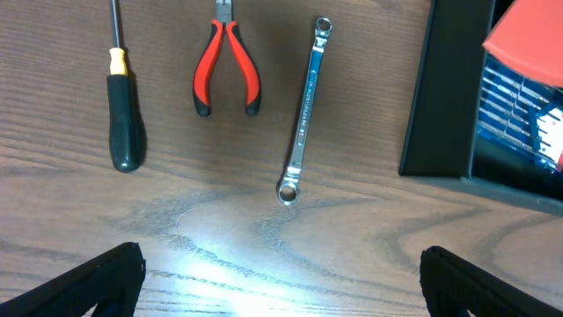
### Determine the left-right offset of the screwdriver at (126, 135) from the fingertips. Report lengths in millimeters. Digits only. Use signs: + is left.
+119

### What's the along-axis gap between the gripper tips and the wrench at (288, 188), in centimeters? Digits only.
13.9

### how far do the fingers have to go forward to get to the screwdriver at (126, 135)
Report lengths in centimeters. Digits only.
13.0

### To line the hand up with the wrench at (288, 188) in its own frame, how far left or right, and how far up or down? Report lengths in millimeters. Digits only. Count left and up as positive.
-4, -59

